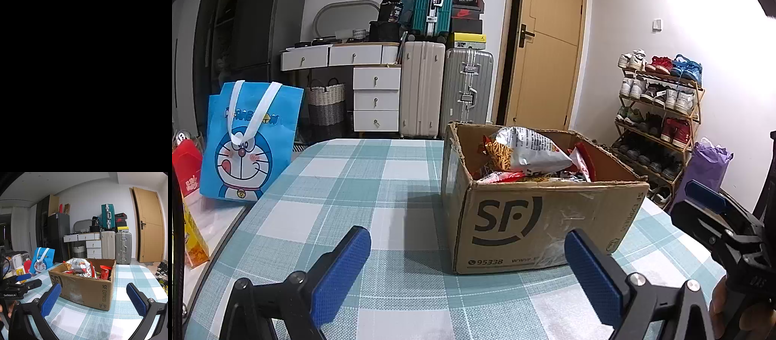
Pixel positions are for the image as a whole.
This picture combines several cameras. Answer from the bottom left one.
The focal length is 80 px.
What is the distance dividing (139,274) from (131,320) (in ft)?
1.004

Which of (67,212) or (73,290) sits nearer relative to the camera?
(73,290)

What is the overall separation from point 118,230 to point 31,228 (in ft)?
12.381

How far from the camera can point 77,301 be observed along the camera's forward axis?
0.233 meters

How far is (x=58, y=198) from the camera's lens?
8.802ft

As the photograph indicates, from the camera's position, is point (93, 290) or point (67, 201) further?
point (67, 201)

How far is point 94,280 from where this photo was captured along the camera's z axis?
17.7 centimetres

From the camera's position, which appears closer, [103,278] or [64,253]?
[103,278]

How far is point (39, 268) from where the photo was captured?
686 mm

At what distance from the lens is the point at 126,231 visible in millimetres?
1816

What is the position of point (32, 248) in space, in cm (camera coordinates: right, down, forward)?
(-254.1, -39.8, 331.1)

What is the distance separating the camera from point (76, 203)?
2520mm

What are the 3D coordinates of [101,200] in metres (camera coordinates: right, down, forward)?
(0.510, -1.916, 2.208)

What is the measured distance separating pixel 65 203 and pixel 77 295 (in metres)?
3.406

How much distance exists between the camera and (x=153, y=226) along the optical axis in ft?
5.421

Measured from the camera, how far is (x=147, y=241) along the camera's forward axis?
183.5cm

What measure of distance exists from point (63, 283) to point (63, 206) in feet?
10.995
